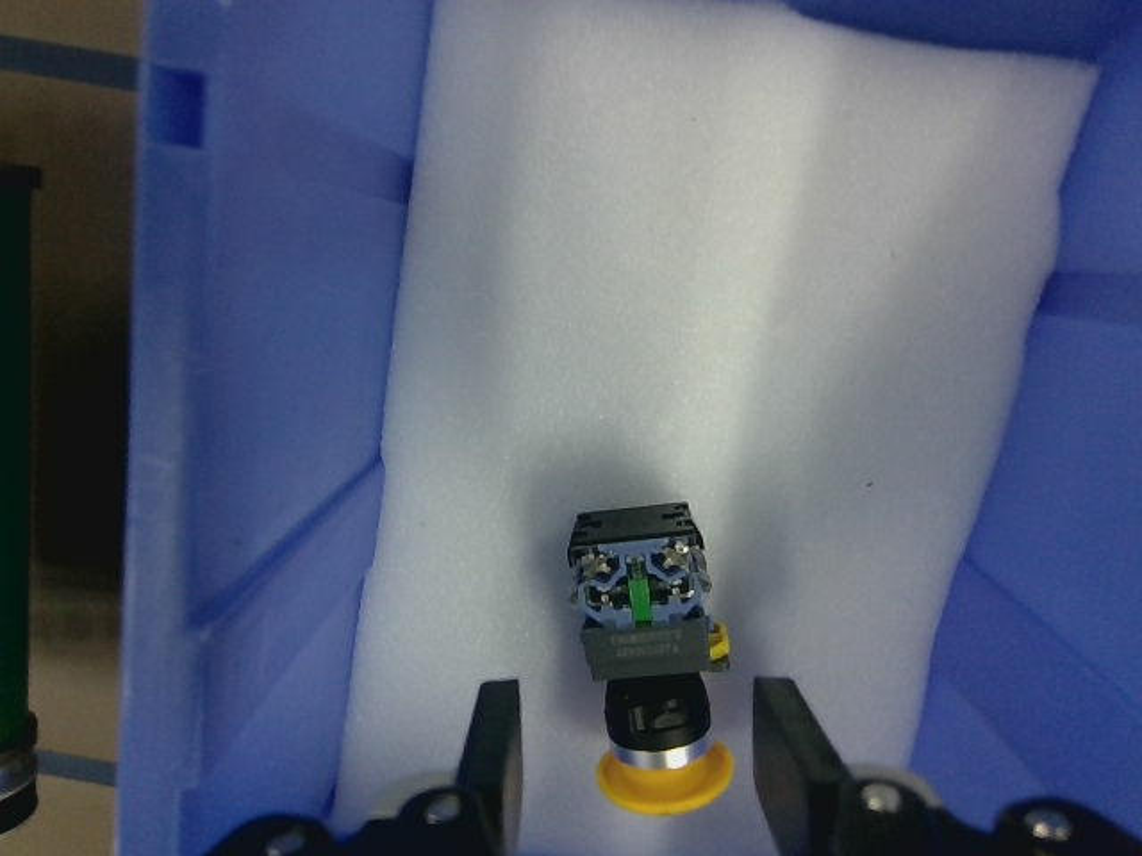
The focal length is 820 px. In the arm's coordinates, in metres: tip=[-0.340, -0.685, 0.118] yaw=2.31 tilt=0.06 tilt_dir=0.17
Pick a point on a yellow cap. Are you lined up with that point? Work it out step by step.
Yellow cap: pixel (648, 792)
Where the gripper would land: (628, 617)
Error right in the image ≈ 0.005 m
Error up in the image ≈ -0.051 m
Image right, in the arm's axes = (cos(yaw), sin(yaw)) = (cos(2.31), sin(2.31)) = (-0.674, 0.739)
Image up, in the arm's axes = (-sin(yaw), cos(yaw)) = (-0.739, -0.674)
Move = error right × image right + error up × image up = 0.005 × (-0.674, 0.739) + (-0.051) × (-0.739, -0.674) = (0.034, 0.038) m
Goal = tip + move = (-0.340, -0.685) + (0.034, 0.038) = (-0.306, -0.647) m
Length of the move = √(0.034² + 0.038²) = 0.051 m
Lined up (within 0.02 m)? 0.051 ≥ 0.02, so no
